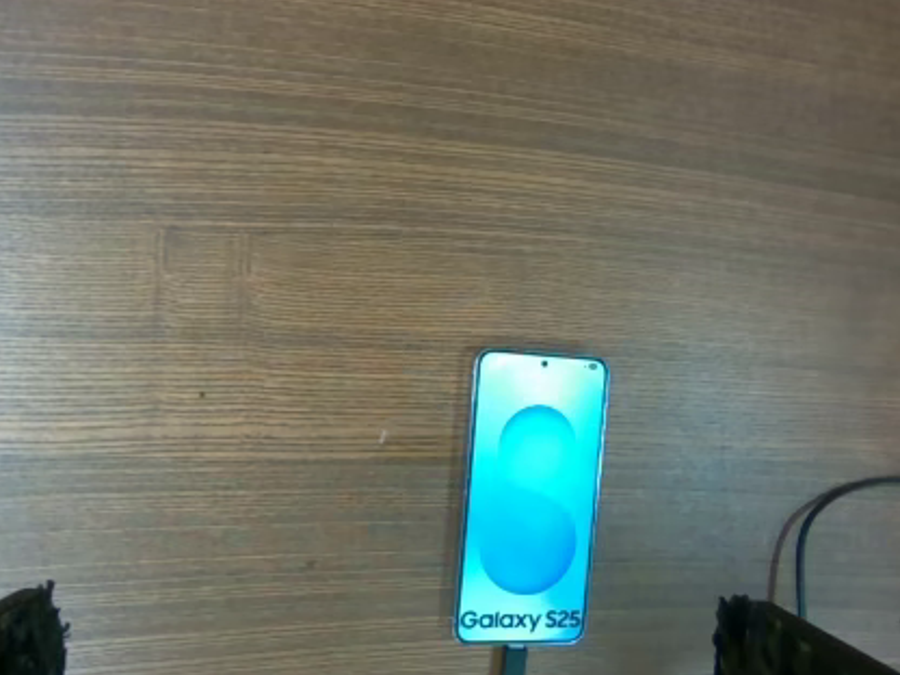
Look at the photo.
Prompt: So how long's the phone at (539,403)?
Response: It's 5.8 in long.

